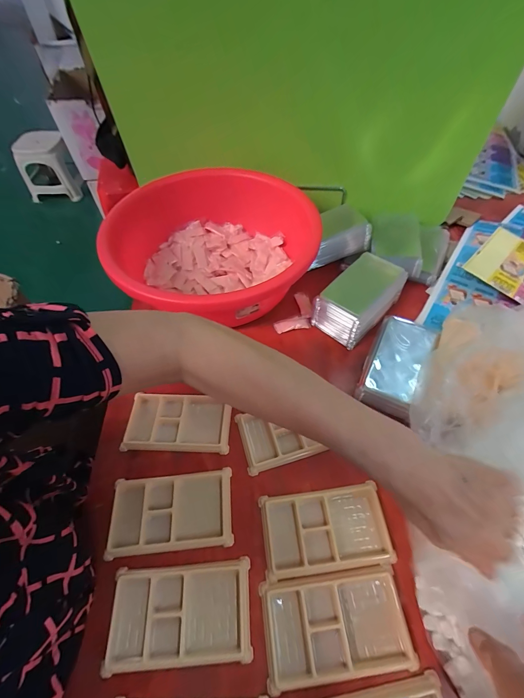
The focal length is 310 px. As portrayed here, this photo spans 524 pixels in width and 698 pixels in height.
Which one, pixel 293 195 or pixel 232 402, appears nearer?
pixel 232 402

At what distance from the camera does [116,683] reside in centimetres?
28.1

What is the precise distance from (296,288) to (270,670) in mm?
488

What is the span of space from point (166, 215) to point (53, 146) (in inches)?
64.03

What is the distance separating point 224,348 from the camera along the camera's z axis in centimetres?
24.3

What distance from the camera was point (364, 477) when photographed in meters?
0.370

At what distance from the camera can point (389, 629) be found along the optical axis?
0.296 m

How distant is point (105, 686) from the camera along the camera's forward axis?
28.0 cm

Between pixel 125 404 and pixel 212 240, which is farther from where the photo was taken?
pixel 212 240

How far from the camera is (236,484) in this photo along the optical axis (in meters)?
0.372

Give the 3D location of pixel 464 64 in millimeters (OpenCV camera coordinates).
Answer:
(263, -370, 394)

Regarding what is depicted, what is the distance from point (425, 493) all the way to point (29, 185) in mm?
2670

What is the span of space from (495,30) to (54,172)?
2450mm

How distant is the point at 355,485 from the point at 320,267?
1.207 ft

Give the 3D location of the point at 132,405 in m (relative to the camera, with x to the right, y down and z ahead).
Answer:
(-0.184, 0.081, 0.438)

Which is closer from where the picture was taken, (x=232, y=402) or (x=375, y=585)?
(x=232, y=402)

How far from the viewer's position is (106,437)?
410mm

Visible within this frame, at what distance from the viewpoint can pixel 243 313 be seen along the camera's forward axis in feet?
1.438

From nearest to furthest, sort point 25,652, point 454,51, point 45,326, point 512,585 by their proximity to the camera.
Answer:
point 45,326 < point 25,652 < point 512,585 < point 454,51

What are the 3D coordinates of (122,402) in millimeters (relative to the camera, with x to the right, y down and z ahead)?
(-197, 76, 438)

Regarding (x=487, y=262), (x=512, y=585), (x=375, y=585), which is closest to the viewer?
(x=512, y=585)

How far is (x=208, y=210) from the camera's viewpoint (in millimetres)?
577

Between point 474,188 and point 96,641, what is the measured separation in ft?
3.156
